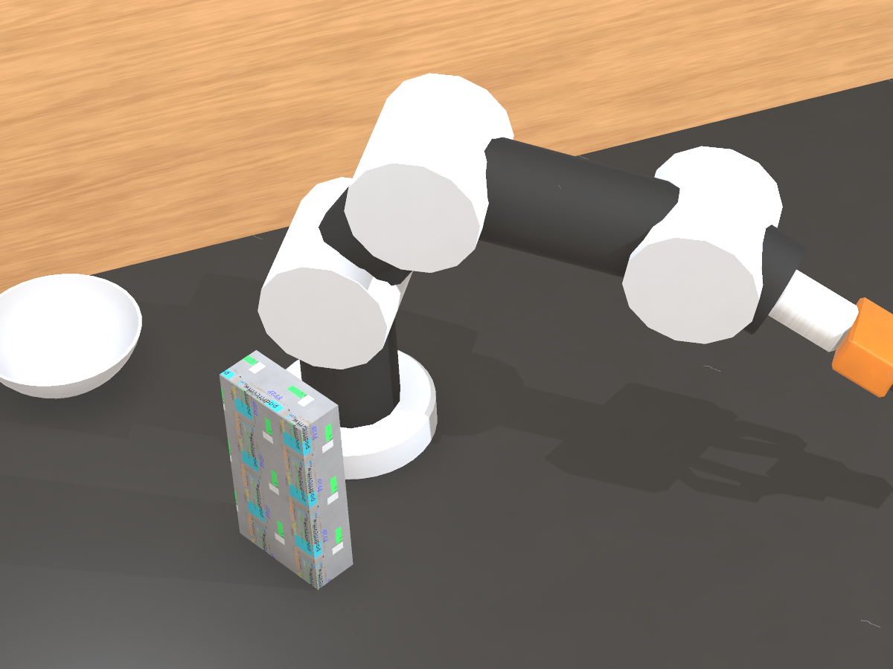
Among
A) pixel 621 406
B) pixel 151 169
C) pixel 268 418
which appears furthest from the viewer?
pixel 151 169

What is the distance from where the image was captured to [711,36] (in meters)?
2.82

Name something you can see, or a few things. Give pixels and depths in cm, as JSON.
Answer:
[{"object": "box", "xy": [287, 468], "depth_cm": 222.9}]

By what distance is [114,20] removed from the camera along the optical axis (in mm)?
2579

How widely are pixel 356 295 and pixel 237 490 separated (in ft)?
0.63

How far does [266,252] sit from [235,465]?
14.76 inches

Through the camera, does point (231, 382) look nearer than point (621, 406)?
Yes

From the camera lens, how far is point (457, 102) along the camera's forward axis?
2220 mm

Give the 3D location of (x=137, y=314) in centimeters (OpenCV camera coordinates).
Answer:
(-26.9, -1.7, 249.3)

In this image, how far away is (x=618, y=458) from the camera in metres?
2.40

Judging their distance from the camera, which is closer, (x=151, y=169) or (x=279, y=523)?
(x=279, y=523)

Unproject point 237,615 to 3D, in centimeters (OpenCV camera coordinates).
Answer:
(-16.7, 22.4, 228.2)

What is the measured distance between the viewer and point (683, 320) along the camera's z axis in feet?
7.36

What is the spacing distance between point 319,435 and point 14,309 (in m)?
0.44

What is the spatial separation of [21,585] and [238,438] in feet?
0.73

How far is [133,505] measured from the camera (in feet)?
7.81

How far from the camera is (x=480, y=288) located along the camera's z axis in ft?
8.43

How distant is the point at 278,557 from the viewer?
2320 millimetres
